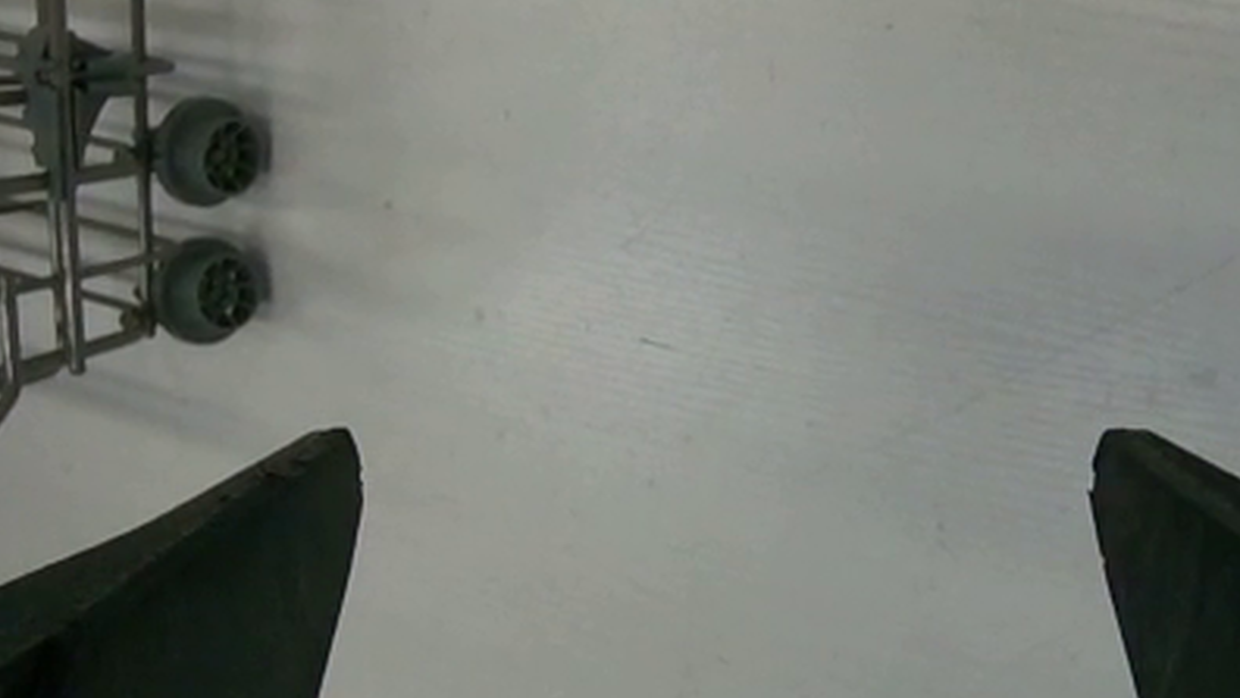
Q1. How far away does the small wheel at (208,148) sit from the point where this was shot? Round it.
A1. 39 centimeters or so.

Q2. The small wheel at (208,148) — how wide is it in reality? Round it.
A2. I'd estimate 3 centimeters.

